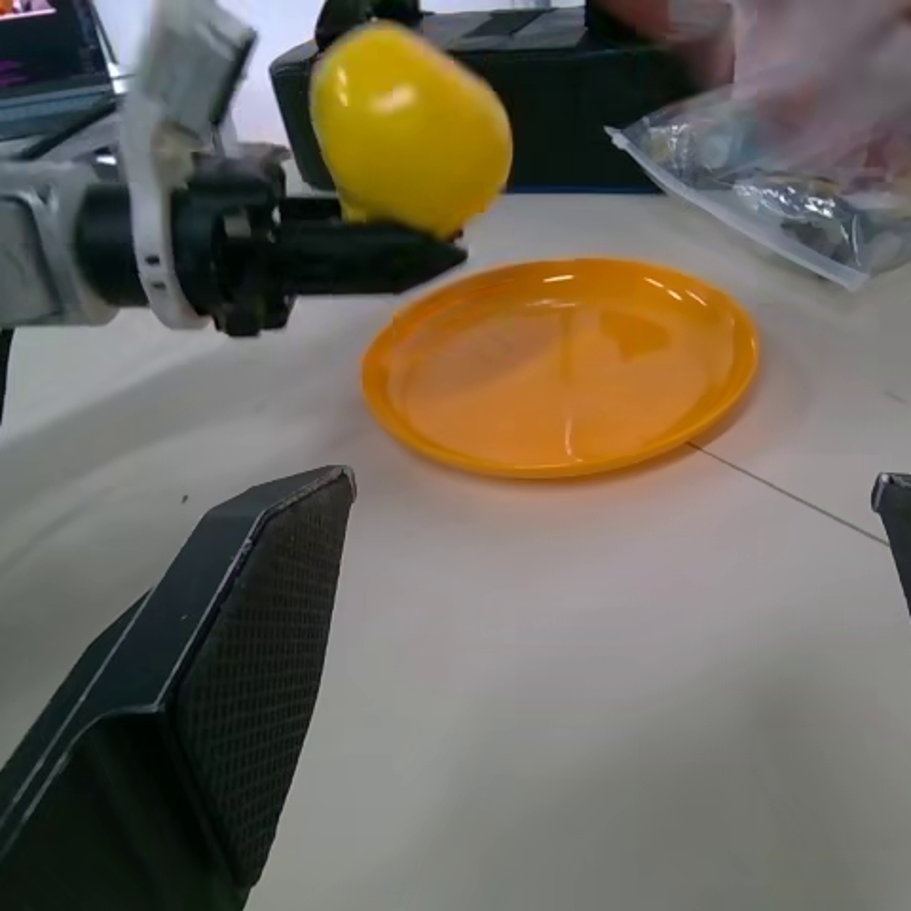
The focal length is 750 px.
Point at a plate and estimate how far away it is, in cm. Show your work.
Position in the image: (564, 361)
Opposite edges: (361, 370), (756, 370)
Size in pixels = 756 − 361 = 395 px
Physical size ≈ 19.4 cm
Depth = focal length × physical size ÷ size in pixels = 750 × 19.4 ÷ 395 = 36.8 cm
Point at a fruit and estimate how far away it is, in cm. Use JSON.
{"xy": [412, 130], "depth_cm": 27.6}
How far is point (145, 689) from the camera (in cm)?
5.8
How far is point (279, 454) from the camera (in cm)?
36.6
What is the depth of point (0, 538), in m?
0.332
